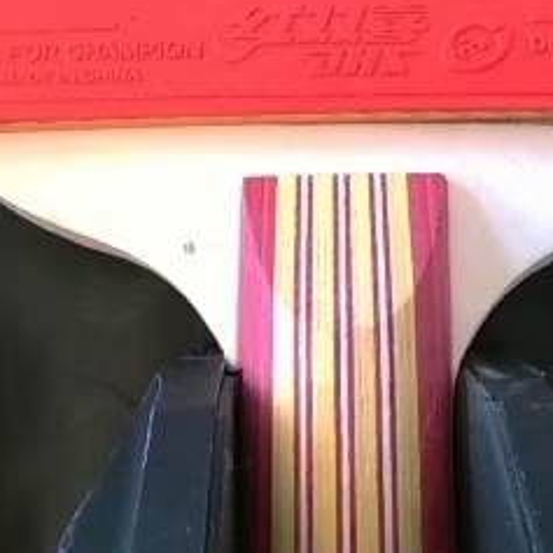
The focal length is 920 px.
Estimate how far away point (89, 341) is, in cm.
14.5
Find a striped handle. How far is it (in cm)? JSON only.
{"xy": [344, 269], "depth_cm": 11.7}
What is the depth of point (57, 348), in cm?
14.5
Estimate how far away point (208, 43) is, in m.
0.125
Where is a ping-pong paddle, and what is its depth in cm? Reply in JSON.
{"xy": [190, 5], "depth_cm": 12.5}
